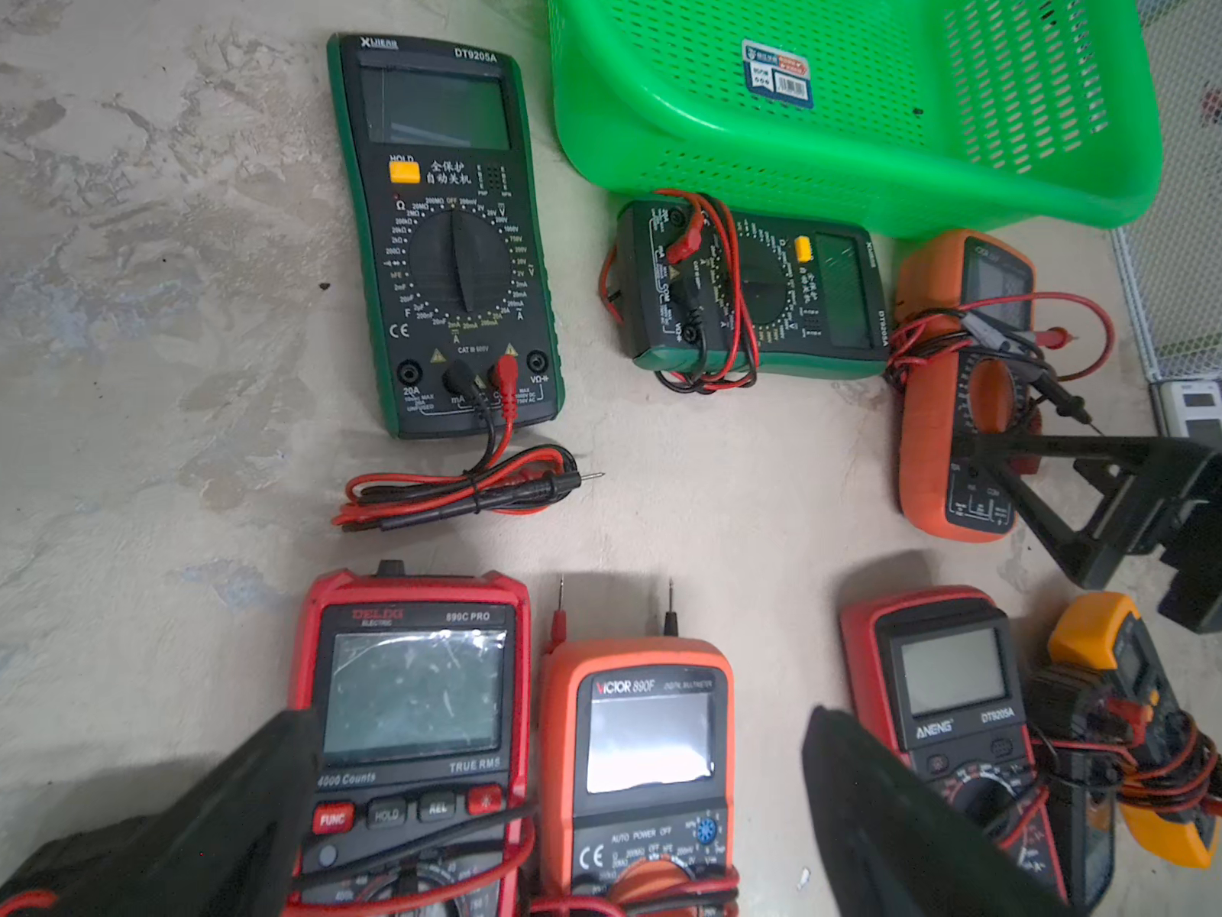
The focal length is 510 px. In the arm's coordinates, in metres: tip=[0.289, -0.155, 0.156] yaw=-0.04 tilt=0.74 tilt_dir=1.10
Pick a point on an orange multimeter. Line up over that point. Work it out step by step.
Orange multimeter: pixel (636, 711)
Going straight down, the gripper lands at: (471, 649)
Error right in the picture: about 0.065 m
Error up in the picture: about -0.026 m
Picture right, in the arm's axes = (cos(yaw), sin(yaw)) = (cos(-0.04), sin(-0.04)) = (0.999, -0.040)
Picture up, in the arm's axes = (-sin(yaw), cos(yaw)) = (0.040, 0.999)
Move = error right * picture right + error up * picture up = 0.065 * (0.999, -0.040) + (-0.026) * (0.040, 0.999) = (0.064, -0.029) m
Target = tip + move = (0.289, -0.155) + (0.064, -0.029) = (0.353, -0.184) m
Distance to move = sqrt(0.064^2 + (-0.029)^2) = 0.070 m
Lined up before the move (within 0.02 m)? 0.070 >= 0.02, so no
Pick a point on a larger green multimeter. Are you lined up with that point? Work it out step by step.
Larger green multimeter: pixel (428, 100)
Going straight down, the gripper lands at: (471, 649)
Error right in the picture: about -0.022 m
Error up in the picture: about 0.216 m
Picture right, in the arm's axes = (cos(yaw), sin(yaw)) = (cos(-0.04), sin(-0.04)) = (0.999, -0.040)
Picture up, in the arm's axes = (-sin(yaw), cos(yaw)) = (0.040, 0.999)
Move = error right * picture right + error up * picture up = -0.022 * (0.999, -0.040) + 0.216 * (0.040, 0.999) = (-0.013, 0.217) m
Target = tip + move = (0.289, -0.155) + (-0.013, 0.217) = (0.276, 0.062) m
Distance to move = sqrt((-0.013)^2 + 0.217^2) = 0.217 m
Lined up (within 0.02 m)? 0.217 >= 0.02, so no
